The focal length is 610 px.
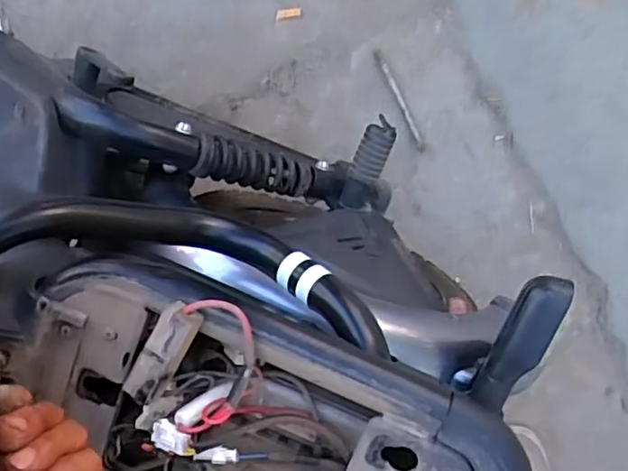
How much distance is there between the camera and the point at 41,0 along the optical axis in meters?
0.861

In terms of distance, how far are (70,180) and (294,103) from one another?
15.21 inches

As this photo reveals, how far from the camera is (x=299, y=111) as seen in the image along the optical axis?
2.768 ft

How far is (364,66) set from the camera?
82.7 centimetres

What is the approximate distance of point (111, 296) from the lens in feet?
1.177

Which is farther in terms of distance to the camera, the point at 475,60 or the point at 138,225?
the point at 475,60

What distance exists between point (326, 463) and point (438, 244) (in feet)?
1.683

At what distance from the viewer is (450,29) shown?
80.5 centimetres

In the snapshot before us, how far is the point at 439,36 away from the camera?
808mm

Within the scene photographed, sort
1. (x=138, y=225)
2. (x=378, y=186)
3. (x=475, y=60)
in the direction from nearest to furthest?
(x=138, y=225)
(x=378, y=186)
(x=475, y=60)

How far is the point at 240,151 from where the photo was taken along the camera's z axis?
565 millimetres

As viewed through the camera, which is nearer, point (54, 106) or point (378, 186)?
point (54, 106)

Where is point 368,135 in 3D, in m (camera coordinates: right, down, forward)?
(0.053, -0.097, 0.595)

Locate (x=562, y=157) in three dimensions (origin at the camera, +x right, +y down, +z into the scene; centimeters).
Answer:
(32.8, -10.3, 81.1)

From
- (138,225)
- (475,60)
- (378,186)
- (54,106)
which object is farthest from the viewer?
(475,60)

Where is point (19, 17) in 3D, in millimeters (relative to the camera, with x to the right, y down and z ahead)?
(-417, -308, 868)

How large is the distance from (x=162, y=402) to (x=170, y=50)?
610mm

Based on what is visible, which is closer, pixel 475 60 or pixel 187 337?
pixel 187 337

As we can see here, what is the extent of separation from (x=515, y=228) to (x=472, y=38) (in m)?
0.258

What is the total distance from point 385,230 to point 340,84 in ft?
0.987

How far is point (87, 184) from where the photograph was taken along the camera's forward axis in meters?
0.541

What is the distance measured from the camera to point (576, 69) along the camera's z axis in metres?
0.785

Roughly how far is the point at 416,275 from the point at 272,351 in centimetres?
25.0
